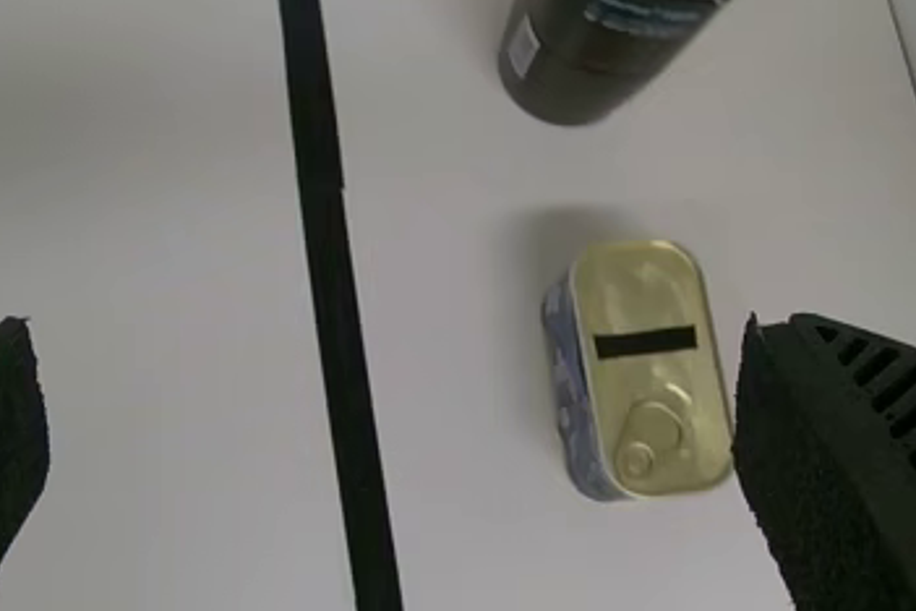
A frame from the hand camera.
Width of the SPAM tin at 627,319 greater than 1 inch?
yes
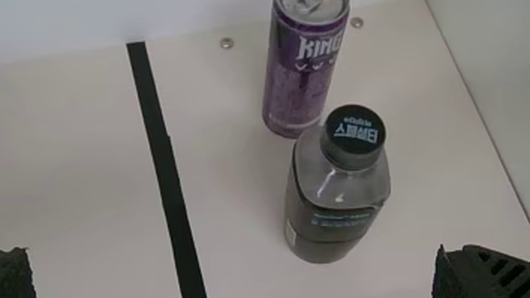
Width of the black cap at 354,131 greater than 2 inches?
no
